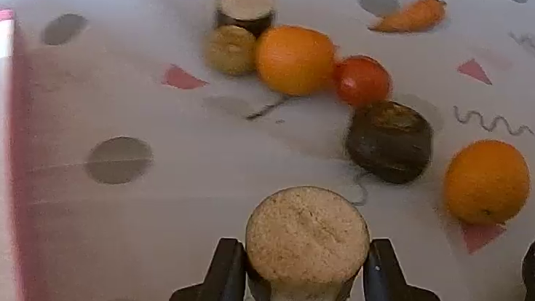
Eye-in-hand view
Which side border of the image, right or left, has less space between it and the dark round fruit at 388,135?
right
Viewed upside down, would the dark round fruit at 388,135 look lower in the photo than the yellow fruit at 485,182?
yes
Starting your eye at the yellow fruit at 485,182 in the image and moving it to the dark round fruit at 388,135, does your gaze move left or right?
left
If the yellow fruit at 485,182 were pushed to the left in the image, would it end up nearer the photo's centre?
yes
